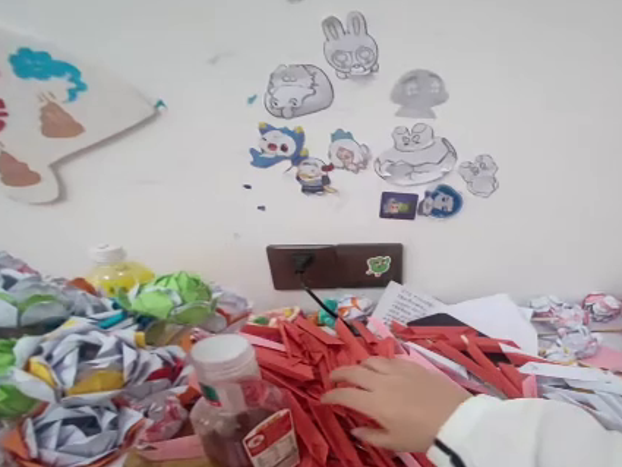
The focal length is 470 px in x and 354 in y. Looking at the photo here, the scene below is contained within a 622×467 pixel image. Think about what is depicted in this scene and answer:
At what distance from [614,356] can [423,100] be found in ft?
1.50

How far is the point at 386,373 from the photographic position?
0.37 m

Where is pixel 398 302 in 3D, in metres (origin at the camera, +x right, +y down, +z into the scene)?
(0.111, 0.118, 0.583)

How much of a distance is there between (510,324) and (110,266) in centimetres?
46.1

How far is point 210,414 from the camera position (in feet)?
1.15

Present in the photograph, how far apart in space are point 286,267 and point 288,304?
0.260ft

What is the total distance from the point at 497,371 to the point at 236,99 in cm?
45.5

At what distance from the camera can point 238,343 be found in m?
0.34

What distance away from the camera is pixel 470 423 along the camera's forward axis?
0.961 ft

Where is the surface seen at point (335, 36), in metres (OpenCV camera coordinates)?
(0.029, -0.247, 0.487)

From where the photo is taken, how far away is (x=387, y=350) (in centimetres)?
47.2

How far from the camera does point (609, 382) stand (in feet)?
1.31

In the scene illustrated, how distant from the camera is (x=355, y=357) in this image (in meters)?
0.47

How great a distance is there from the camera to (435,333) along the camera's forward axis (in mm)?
512

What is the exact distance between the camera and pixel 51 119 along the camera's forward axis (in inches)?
22.28

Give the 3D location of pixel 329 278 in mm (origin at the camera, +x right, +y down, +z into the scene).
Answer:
(27, 80, 620)
